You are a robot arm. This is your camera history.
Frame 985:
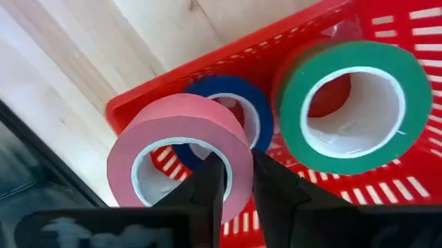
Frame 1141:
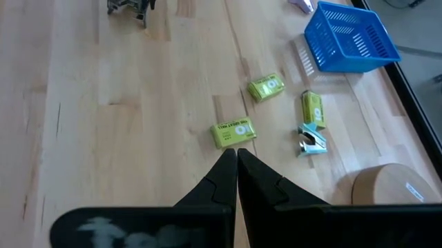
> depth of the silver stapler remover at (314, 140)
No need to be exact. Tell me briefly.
Approximately 0.30 m.
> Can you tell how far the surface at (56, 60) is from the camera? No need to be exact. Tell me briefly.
About 0.24 m.
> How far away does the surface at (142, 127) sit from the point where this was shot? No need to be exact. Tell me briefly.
Somewhere near 0.25 m.
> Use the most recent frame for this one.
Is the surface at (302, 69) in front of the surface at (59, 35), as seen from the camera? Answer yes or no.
No.
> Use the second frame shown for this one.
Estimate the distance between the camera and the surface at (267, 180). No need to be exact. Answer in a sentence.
The depth is 0.07 m.
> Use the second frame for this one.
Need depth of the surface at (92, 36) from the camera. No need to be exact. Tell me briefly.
Maybe 0.26 m.
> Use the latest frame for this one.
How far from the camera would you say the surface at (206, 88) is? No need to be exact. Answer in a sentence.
It's roughly 0.30 m from the lens.
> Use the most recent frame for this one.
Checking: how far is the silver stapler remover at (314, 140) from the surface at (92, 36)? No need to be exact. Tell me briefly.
Estimated: 0.31 m.
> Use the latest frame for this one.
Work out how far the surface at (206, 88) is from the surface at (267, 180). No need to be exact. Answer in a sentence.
It's about 0.23 m.
